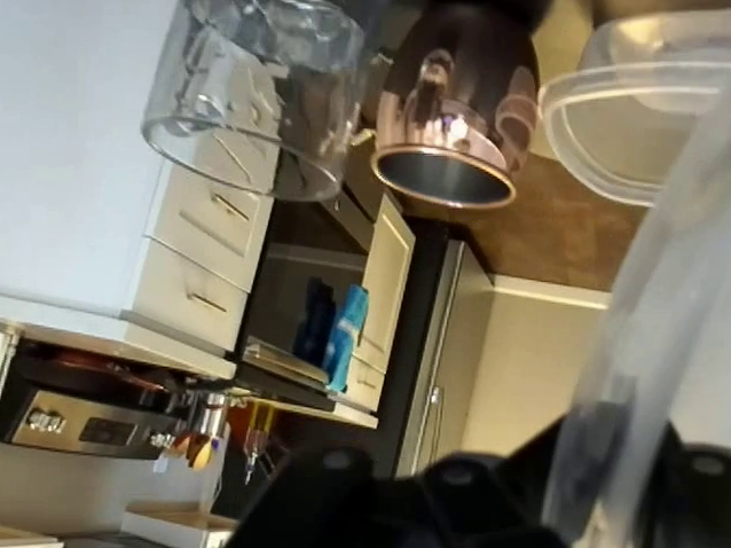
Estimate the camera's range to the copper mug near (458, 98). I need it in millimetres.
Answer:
Estimated at 443 millimetres.
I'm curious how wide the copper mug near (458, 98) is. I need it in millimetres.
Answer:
About 86 millimetres across.
